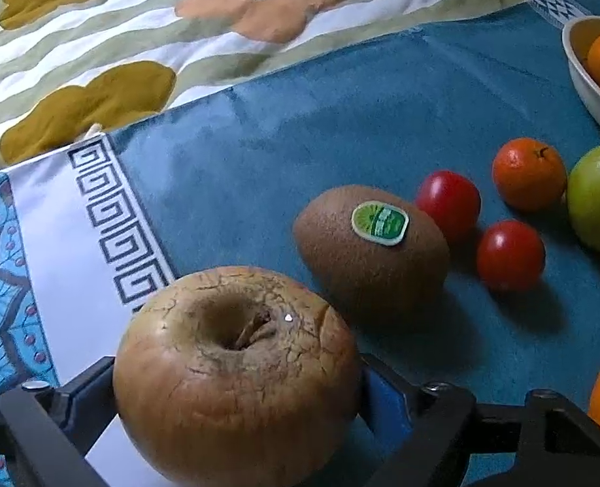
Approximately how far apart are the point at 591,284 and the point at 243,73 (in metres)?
0.54

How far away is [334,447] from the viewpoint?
121 millimetres

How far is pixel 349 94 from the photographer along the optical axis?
28.7cm

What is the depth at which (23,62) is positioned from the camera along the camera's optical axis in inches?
26.59

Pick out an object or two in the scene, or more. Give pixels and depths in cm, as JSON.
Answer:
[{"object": "wrinkled brown apple", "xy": [236, 390], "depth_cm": 11.0}, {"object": "flowered quilt", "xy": [50, 63], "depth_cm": 65.9}]

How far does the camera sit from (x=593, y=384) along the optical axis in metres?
0.17

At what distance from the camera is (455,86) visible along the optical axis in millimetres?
294

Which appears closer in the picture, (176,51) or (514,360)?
(514,360)

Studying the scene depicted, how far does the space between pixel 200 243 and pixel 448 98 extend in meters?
0.18

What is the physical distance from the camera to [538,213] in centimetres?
23.0

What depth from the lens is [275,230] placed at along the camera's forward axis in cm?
22.3

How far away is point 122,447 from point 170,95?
520 millimetres

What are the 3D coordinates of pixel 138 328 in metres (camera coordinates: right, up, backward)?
(-0.043, -0.023, -0.123)

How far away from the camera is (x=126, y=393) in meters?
0.12

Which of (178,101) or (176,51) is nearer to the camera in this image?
(178,101)

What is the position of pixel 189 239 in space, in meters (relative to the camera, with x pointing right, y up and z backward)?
(-0.050, 0.002, -0.219)

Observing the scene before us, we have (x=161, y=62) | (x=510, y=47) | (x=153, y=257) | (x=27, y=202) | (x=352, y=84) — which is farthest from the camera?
(x=161, y=62)

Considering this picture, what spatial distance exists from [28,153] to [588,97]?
23.59 inches
